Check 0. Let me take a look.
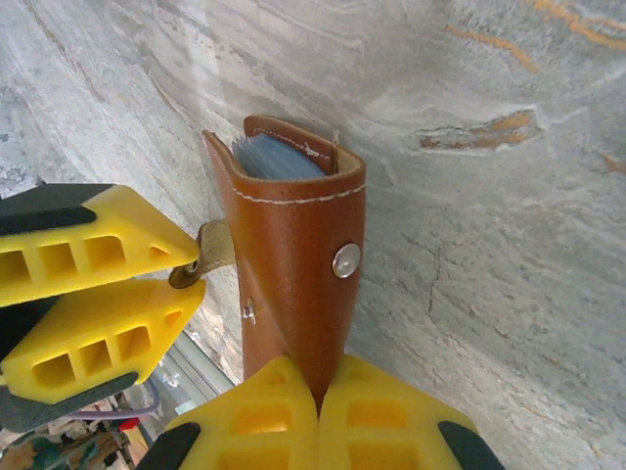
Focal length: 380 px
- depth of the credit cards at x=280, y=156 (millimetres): 98
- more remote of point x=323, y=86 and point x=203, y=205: point x=203, y=205
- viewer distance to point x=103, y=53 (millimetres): 197
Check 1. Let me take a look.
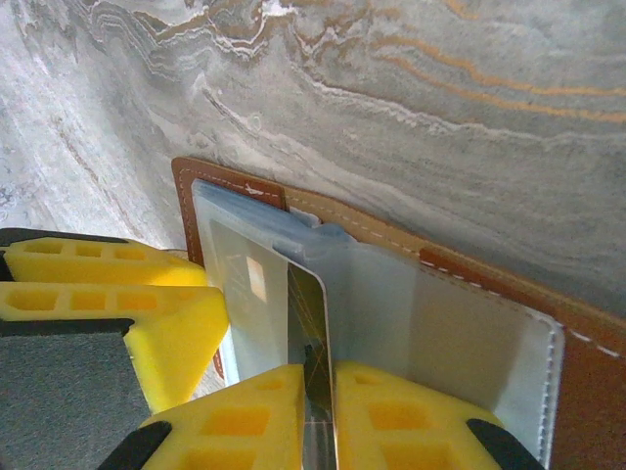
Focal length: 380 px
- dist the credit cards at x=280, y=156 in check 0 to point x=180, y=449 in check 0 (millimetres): 68
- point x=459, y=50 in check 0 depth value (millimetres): 71
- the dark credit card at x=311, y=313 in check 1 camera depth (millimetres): 85
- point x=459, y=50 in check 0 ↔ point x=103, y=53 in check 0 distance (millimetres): 195
